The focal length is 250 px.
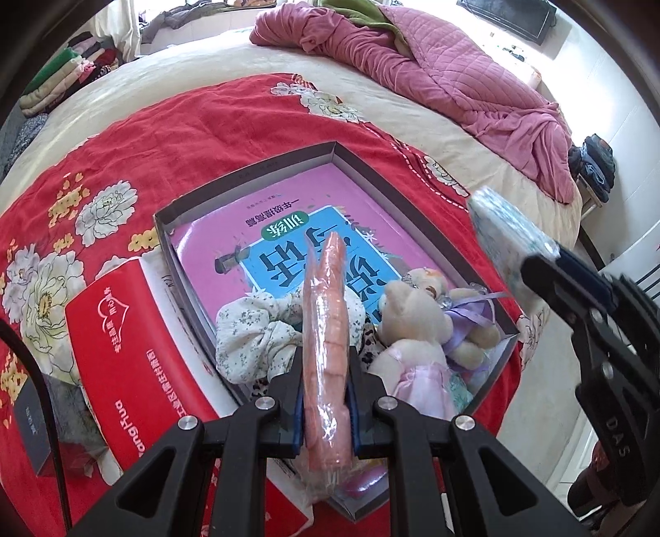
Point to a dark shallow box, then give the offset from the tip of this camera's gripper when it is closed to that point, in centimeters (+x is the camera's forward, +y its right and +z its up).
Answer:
[263,165], offset (11.4, -6.9, 16.8)

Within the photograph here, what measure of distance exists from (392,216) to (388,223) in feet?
0.038

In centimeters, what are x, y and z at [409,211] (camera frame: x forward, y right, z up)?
(25.2, 8.7, 8.2)

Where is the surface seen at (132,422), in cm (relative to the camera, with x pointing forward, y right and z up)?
(8.3, -9.5, -6.5)

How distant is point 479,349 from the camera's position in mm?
149

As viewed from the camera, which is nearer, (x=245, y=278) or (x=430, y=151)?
(x=245, y=278)

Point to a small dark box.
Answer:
[30, 425]

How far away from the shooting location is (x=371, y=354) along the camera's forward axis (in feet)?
0.476

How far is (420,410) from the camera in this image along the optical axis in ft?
0.329

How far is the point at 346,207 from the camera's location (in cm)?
26.6

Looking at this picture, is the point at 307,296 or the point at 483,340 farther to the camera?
the point at 483,340

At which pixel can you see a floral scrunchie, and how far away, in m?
[252, 330], 0.144 m

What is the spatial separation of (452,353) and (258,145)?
1.092ft

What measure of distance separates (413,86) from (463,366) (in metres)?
0.665

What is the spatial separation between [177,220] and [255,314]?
147mm

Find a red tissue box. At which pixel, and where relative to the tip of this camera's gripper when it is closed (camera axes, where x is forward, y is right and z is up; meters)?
[123, 355], offset (-0.034, -0.105, 0.001)

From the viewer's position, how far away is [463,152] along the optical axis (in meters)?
0.390

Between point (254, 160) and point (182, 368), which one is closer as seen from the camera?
point (182, 368)

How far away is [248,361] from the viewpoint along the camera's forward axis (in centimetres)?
13.7

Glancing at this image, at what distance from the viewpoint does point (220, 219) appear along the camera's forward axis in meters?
0.231

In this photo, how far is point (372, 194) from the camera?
27.8 cm

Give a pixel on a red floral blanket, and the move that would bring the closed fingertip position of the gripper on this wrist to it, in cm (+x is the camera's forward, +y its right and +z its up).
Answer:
[165,136], offset (16.0, -26.1, 28.0)
